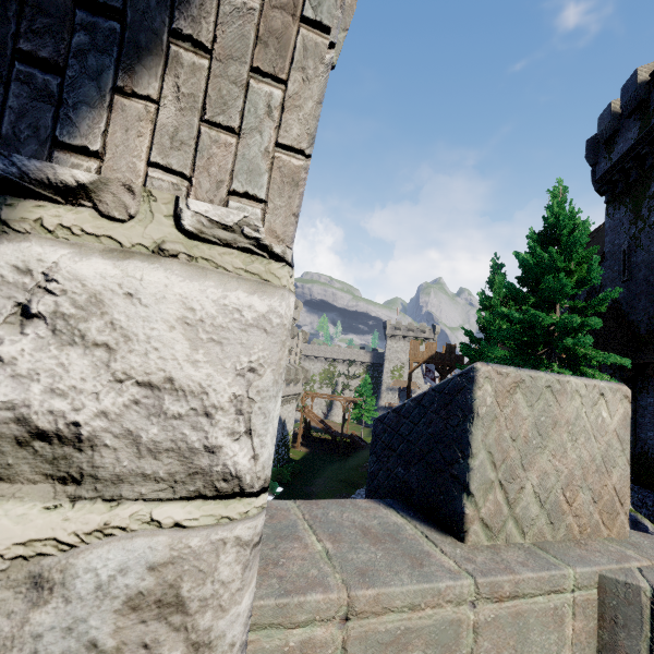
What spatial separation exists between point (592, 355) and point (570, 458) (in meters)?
13.6

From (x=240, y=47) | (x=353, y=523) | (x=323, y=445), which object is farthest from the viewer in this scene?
(x=323, y=445)

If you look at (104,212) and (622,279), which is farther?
(622,279)

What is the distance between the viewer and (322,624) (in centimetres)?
132

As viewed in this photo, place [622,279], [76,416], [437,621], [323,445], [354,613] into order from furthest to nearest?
1. [323,445]
2. [622,279]
3. [437,621]
4. [354,613]
5. [76,416]

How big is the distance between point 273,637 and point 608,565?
179 cm

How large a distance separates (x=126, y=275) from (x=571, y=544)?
2.65 m

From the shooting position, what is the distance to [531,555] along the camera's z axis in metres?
1.83

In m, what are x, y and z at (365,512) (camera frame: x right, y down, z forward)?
(0.24, 1.14, 2.15)

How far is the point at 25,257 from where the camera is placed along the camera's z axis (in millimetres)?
834

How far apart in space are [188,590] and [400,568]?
1050mm

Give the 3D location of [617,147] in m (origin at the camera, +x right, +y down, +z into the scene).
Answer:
(16.26, -10.03, 19.09)

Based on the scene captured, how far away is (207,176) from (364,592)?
160 centimetres

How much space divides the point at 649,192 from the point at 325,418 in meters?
68.5

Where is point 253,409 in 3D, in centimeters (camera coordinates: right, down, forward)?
(-21, 23, 98)

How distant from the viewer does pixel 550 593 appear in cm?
167

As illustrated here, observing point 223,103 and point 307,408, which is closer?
point 223,103

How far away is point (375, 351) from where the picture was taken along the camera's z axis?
77.4m

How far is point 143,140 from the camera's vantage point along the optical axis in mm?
919

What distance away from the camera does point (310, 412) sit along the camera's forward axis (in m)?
54.6

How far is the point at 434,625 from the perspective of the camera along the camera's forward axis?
1.46 meters

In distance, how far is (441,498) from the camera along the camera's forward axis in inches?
81.5
